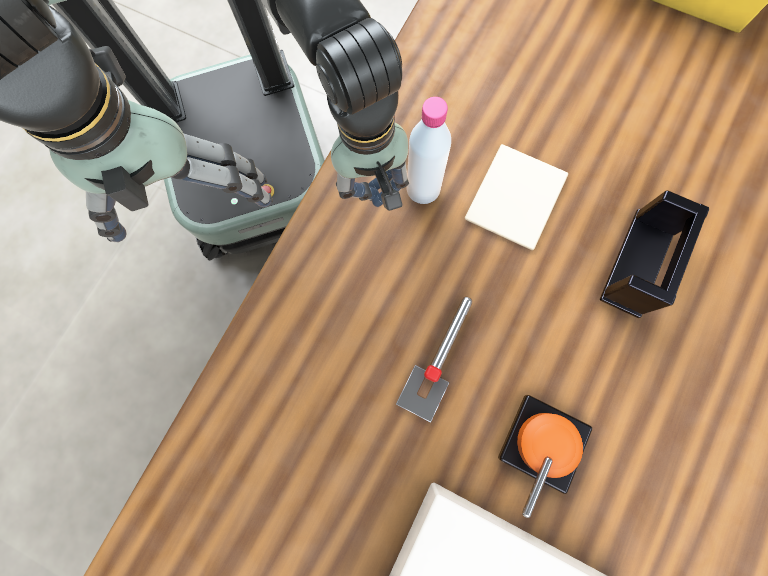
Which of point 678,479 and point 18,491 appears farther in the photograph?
point 18,491

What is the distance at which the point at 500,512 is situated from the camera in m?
0.694

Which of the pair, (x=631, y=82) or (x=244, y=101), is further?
(x=244, y=101)

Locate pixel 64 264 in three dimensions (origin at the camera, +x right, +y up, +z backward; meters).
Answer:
(-1.116, 0.082, -1.597)

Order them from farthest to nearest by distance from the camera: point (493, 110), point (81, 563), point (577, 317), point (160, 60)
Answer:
point (160, 60) → point (81, 563) → point (493, 110) → point (577, 317)

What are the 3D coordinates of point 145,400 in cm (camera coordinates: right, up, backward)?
(-77.6, -36.6, -148.8)

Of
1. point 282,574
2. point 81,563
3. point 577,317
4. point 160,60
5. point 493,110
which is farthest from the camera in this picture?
point 160,60

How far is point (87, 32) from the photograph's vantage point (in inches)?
41.72

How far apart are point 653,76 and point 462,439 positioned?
74.9 centimetres

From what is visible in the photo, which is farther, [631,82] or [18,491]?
[18,491]

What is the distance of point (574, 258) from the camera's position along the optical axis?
30.65 inches

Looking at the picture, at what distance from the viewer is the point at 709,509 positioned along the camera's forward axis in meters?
0.688

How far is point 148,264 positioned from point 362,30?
1.465 meters

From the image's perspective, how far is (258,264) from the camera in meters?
1.581

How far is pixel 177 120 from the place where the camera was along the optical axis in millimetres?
1411

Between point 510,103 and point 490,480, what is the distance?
65.7 centimetres

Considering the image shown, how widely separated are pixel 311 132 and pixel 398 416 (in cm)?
99.1

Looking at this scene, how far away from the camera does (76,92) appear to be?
256 millimetres

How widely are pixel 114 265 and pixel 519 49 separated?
144.7 cm

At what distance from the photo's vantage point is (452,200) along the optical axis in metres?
0.806

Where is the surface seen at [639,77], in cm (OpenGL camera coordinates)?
(47.6, 39.3, -85.2)

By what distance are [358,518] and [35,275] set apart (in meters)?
1.527

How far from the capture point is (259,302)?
773mm
